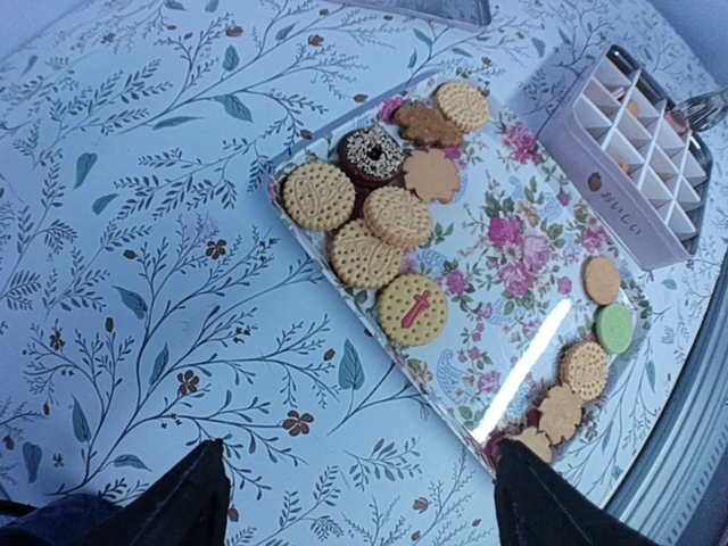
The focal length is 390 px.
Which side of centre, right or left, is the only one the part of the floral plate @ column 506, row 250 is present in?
right
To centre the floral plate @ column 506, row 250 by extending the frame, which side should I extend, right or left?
right
